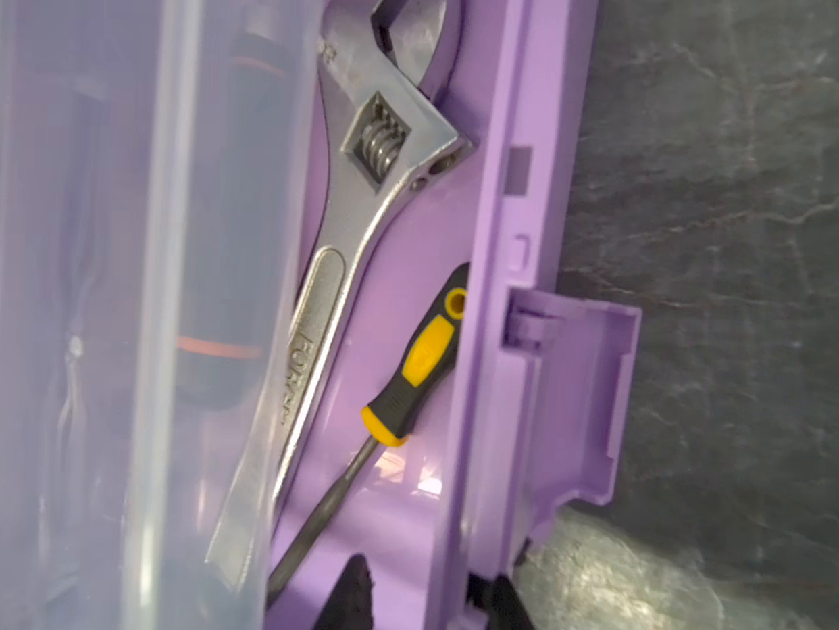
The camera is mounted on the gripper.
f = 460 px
Question: Describe the move, relative to the hand, that would put the fingertips at the screwdriver at x=417, y=367. Reply in plain English.
Answer: The fingertips need to go 0 millimeters left, 18 millimeters up and 52 millimeters forward.

Question: Would the hand remain short of the wrench at x=369, y=212 following a 160 millimeters forward move along its axis? (yes/no)
Answer: no

Question: Relative to my gripper, is the wrench at x=369, y=212 on the left or the right? Reply in plain English.
Answer: left

Question: What's the image-vertical offset of the wrench at x=369, y=212 from the gripper's line in the wrist camera? Reply in plain English.
Answer: I'd say 55 millimeters up.

